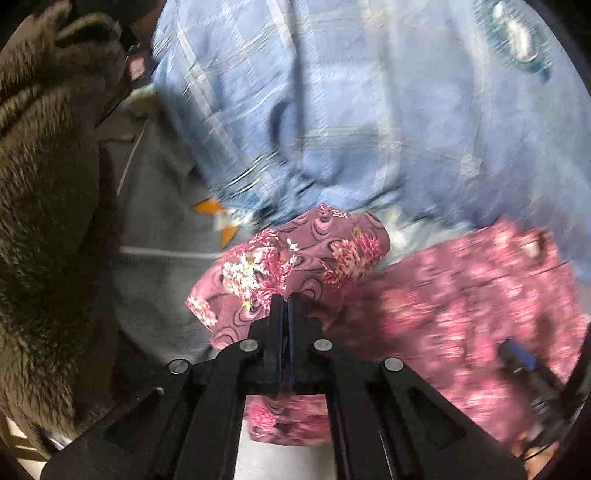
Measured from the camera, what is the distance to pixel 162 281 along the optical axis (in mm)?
209

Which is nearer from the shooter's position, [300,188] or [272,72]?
[272,72]

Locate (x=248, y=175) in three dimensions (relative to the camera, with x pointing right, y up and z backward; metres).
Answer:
(-0.046, 0.082, -0.275)

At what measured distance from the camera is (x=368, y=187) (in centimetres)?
27.8

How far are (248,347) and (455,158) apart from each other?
0.975 ft

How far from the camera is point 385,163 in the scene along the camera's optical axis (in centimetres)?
25.0

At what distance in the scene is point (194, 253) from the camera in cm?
25.3

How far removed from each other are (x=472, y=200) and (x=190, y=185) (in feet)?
1.281

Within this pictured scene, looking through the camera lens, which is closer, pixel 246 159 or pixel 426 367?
pixel 426 367

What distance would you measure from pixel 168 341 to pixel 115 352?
57 mm

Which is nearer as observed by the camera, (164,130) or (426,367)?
(426,367)

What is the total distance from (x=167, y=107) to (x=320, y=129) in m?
0.225

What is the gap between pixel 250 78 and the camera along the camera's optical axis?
0.230 meters

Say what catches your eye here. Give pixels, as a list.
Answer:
- brown furry garment (44,222)

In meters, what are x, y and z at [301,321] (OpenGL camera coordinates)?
(0.007, -0.036, -0.096)

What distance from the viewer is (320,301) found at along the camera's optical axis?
137mm

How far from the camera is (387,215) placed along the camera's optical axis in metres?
0.268

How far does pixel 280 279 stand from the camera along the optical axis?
0.437ft
